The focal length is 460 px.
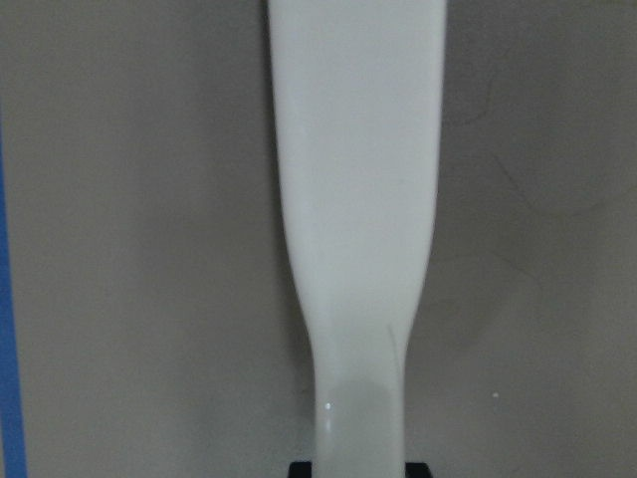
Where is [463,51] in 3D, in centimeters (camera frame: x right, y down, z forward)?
(4.6, -6.0, 14.9)

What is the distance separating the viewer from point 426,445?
0.188 meters

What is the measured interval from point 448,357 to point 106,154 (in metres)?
0.147

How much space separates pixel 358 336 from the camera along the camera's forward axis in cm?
12.7

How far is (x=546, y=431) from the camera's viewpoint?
18.4 centimetres

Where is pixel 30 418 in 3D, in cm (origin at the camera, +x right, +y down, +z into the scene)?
(-12.2, 7.7, 19.4)

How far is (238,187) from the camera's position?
6.44 inches

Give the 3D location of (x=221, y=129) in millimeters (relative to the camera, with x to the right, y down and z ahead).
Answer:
(-34, -37, 159)

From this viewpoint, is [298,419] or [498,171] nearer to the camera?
[498,171]

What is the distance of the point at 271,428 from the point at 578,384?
0.404 feet

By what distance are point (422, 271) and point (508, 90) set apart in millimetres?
70

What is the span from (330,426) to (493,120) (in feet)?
0.362

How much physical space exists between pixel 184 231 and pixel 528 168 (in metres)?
0.123

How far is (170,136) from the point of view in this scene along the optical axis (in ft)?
0.525

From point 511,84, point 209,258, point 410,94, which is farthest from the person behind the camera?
point 209,258

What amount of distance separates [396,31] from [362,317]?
0.076 metres

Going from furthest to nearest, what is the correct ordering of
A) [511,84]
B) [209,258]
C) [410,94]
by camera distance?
[209,258] → [511,84] → [410,94]

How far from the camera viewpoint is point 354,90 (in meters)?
0.121

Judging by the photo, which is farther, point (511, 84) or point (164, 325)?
point (164, 325)

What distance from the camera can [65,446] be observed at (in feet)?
0.645

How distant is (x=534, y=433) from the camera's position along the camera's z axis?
0.606 feet

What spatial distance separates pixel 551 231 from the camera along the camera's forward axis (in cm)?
16.3

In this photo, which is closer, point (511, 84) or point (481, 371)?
point (511, 84)
